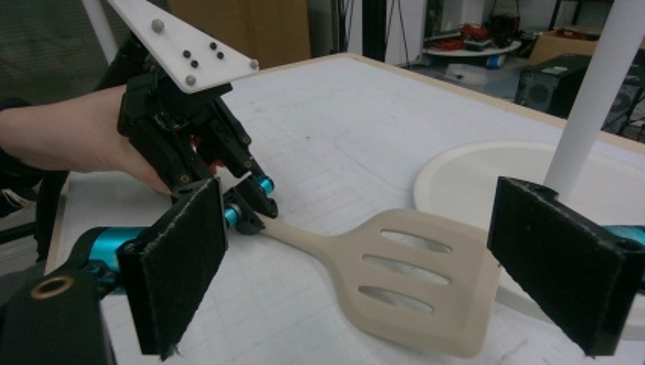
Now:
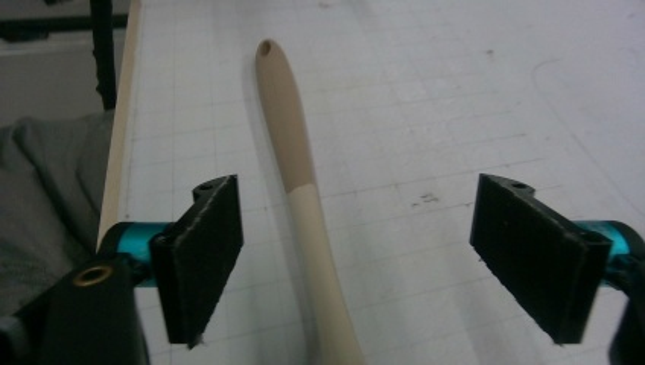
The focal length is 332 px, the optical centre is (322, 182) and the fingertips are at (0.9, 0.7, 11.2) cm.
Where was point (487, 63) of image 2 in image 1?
[306, 143]
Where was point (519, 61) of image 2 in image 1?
[326, 137]
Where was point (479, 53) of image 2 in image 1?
[301, 140]
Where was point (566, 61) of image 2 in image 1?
[354, 130]
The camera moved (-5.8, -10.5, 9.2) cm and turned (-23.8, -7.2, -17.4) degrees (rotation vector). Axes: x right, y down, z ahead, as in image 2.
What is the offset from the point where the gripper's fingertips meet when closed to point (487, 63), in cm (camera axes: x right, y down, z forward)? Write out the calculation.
Match in image 1: (306, 143)
Lens distortion: small
Corrected for the turn = (306, 143) rotated by (23.8, 7.2, 17.4) degrees = (386, -9)
Shift in x = 386 − 487 = -101 px
Pixels from centre = 386 − 322 = 64 px
Depth = (focal length × move right − pixels from centre × move ahead) ÷ shift = (332 × (-5.8) − 64 × 9.2) ÷ (-101) = (-1925.6 − 588.8) ÷ (-101) = -2514.4 ÷ (-101) = 24.9 cm
Right of the camera ≈ 12.5 cm
Down from the camera ≈ -9.0 cm
Offset = (right, down, depth) − fingertips = (12.5, -9.0, 24.9) − (0.9, 0.7, 11.2) = (11.6, -9.7, 13.7) cm
Between the fingers? no
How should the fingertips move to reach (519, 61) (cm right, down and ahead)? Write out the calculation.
Match in image 1: (326, 137)
Lens distortion: small
Corrected for the turn = (326, 137) rotated by (23.8, 7.2, 17.4) degrees = (411, -10)
Shift in x = 411 − 519 = -108 px
Pixels from centre = 411 − 322 = 89 px
Depth = (focal length × move right − pixels from centre × move ahead) ÷ shift = (332 × (-5.8) − 89 × 9.2) ÷ (-108) = (-1925.6 − 818.8) ÷ (-108) = -2744.4 ÷ (-108) = 25.4 cm
Right of the camera ≈ 15.2 cm
Down from the camera ≈ -9.4 cm
Offset = (right, down, depth) − fingertips = (15.2, -9.4, 25.4) − (0.9, 0.7, 11.2) = (14.3, -10.1, 14.2) cm
Between the fingers? no
